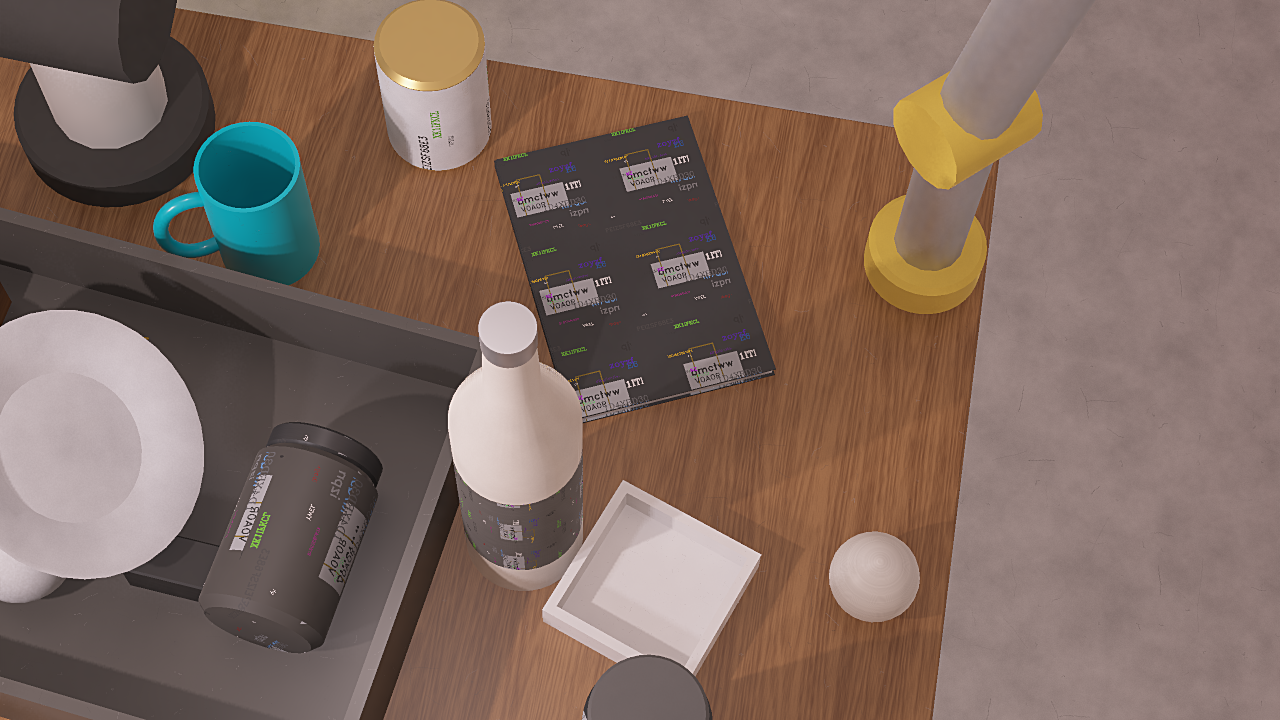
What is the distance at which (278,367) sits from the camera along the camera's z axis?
1.329 m

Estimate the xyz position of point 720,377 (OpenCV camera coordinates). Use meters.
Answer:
(0.054, 0.012, 1.326)

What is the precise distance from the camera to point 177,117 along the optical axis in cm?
137.5

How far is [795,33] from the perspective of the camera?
230.3 cm

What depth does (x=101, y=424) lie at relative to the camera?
1.224 metres

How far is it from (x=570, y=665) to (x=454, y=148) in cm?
37.2

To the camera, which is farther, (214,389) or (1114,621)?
(1114,621)

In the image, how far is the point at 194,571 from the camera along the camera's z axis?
48.51 inches

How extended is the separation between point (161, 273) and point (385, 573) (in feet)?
0.807

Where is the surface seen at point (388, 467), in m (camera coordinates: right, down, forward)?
(-0.165, 0.071, 1.299)

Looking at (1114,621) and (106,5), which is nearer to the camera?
(106,5)

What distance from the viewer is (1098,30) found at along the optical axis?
231.5 cm

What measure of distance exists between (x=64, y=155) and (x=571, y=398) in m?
0.465

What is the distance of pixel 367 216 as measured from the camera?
4.541ft

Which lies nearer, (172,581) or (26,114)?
(172,581)

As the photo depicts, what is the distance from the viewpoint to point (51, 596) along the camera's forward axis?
1256 mm

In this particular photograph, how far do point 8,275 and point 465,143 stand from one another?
1.066 ft
